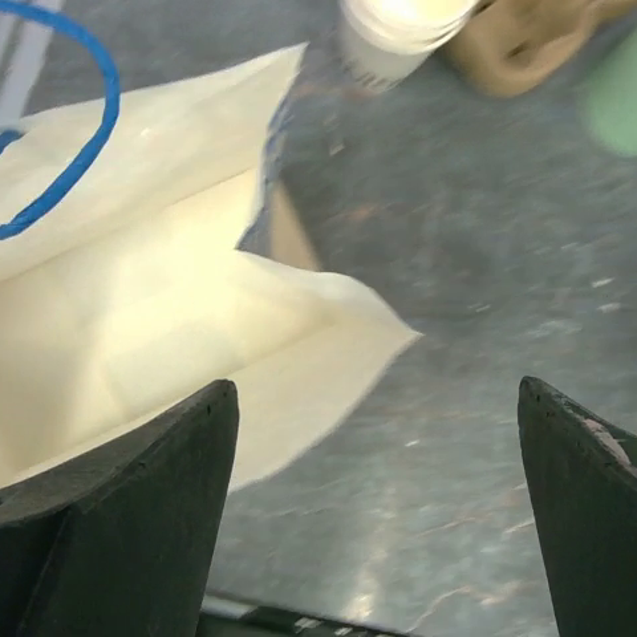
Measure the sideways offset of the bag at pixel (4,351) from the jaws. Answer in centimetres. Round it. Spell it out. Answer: left: twenty-eight centimetres
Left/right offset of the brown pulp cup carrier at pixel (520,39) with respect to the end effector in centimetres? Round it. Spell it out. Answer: right: twelve centimetres
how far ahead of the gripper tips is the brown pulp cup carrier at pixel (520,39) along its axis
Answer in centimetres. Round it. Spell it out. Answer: forty centimetres
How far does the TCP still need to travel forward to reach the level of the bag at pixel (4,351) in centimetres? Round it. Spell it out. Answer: eighteen centimetres
